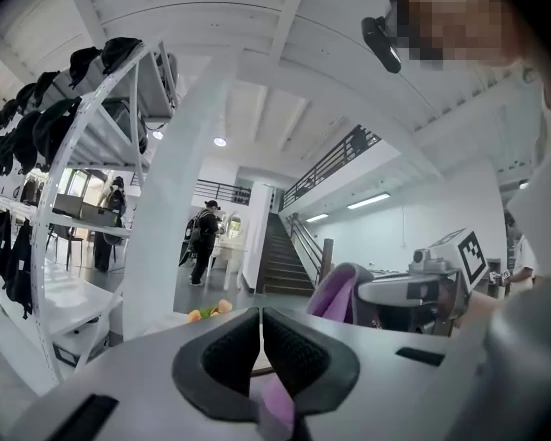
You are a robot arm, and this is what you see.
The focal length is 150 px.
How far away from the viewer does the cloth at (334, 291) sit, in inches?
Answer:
7.2
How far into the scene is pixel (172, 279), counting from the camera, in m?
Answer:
0.722
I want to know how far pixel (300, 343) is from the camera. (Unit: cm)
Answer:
6.0
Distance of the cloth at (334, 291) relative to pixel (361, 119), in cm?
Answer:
198.5
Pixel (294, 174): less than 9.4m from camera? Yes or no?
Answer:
yes
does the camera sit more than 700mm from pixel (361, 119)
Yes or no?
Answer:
yes
